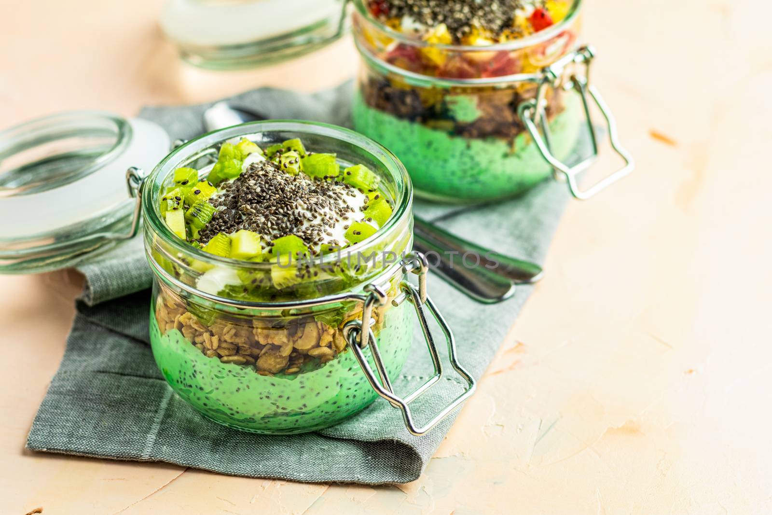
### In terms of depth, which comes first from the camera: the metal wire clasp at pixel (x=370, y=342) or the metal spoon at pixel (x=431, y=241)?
the metal wire clasp

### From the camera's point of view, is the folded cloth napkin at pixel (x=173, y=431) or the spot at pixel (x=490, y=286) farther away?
the spot at pixel (x=490, y=286)

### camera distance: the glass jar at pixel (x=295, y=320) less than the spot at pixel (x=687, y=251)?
yes

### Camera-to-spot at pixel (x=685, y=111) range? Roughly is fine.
61 cm

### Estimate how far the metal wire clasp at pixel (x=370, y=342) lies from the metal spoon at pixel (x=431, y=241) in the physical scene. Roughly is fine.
13 cm

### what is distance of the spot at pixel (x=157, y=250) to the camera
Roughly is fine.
40 cm

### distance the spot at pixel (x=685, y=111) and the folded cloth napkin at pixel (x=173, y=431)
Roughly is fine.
32 cm

